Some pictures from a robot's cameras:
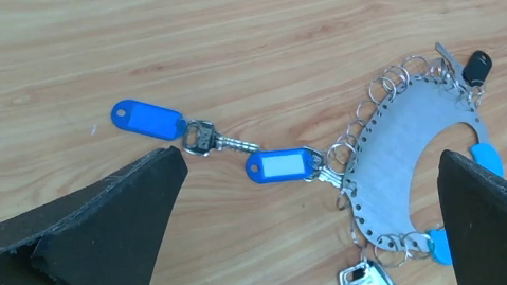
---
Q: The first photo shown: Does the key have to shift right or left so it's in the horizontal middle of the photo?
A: Left.
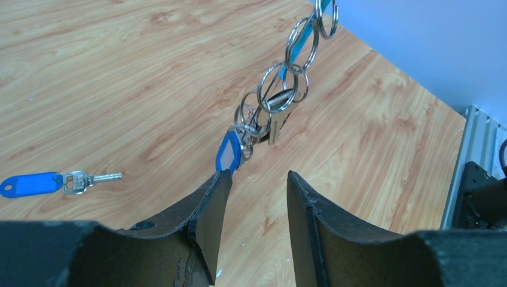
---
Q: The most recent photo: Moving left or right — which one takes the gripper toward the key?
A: Left.
